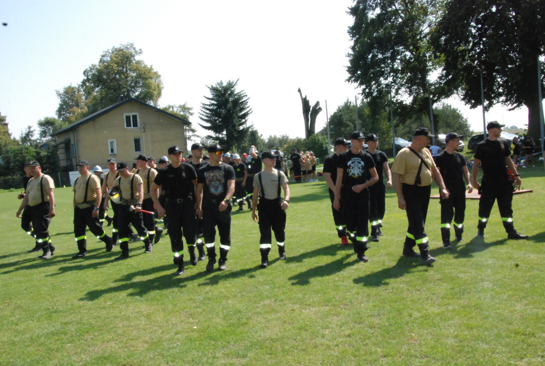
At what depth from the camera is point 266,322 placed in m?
5.09

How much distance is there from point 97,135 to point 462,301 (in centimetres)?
5360

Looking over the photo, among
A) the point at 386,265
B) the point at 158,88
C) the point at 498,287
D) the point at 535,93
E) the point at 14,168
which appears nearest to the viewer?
the point at 498,287

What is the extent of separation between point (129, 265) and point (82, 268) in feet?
3.03

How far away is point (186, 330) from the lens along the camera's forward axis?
509cm

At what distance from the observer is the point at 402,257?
295 inches

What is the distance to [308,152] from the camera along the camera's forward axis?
2989cm

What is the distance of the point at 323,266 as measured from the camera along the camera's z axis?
738 cm

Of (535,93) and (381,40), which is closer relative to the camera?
(535,93)

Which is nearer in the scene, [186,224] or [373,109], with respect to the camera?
[186,224]

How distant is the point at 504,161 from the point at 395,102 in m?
36.6

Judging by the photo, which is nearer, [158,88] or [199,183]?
[199,183]

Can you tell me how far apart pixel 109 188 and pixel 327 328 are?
8388mm

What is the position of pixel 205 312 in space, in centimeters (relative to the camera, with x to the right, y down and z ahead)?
(-83, 160, 563)

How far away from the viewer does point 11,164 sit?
5450cm

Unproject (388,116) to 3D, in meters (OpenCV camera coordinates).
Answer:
(12.02, -6.85, 47.38)

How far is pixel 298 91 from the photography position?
5194cm

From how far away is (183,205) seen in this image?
758cm

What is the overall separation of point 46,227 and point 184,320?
6.51 metres

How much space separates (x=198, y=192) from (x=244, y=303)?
2.44 meters

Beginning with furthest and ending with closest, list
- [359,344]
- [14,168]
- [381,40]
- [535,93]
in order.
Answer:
[14,168], [381,40], [535,93], [359,344]

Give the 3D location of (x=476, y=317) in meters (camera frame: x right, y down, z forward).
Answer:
(2.11, 1.39, 4.72)

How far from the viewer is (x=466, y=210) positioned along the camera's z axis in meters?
12.0
